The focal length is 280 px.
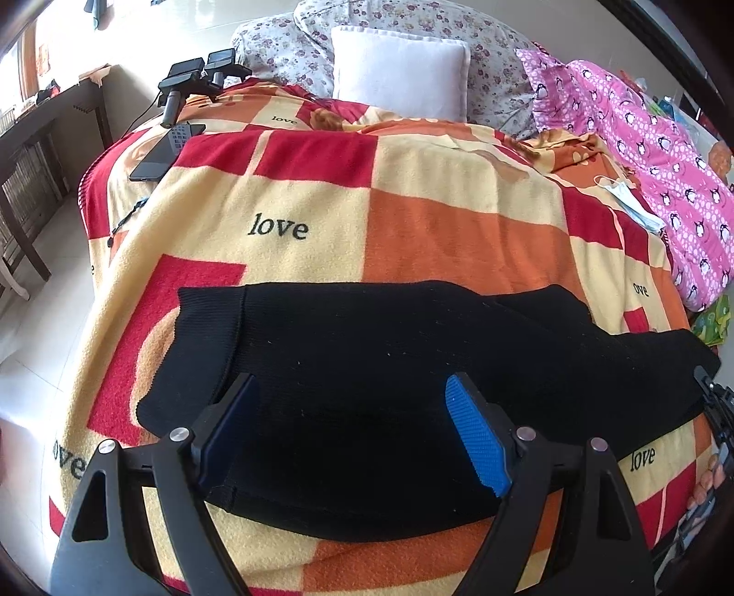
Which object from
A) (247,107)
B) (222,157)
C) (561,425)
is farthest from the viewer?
(247,107)

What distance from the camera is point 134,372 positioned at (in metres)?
0.15

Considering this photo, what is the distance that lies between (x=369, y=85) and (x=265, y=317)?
706 mm

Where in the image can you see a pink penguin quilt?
(642,151)

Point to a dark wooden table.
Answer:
[37, 119]

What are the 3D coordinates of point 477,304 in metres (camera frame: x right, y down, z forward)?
(0.074, 0.003, 0.156)

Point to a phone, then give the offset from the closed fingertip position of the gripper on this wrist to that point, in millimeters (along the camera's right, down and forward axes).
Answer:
[154,163], offset (-310, -248, 193)

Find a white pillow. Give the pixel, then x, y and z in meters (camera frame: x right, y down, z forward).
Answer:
(399, 69), at (0.122, -0.597, 0.545)

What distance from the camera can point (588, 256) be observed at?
0.25 m

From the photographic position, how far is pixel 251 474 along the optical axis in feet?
0.34

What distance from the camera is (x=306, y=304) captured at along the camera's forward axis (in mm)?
152

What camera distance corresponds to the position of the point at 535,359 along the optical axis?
0.448 feet

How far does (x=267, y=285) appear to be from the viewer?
0.525ft

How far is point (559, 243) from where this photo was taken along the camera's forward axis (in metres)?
0.25

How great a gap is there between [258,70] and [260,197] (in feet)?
2.53

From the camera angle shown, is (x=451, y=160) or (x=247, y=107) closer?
(x=451, y=160)

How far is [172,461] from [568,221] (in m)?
0.40

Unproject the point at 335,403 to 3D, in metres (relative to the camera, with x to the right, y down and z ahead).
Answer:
(-0.008, 0.048, 0.124)

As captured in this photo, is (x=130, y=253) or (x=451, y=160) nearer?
(x=130, y=253)

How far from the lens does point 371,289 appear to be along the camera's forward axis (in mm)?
162

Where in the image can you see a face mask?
[629, 202]

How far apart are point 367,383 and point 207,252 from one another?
6.97 inches
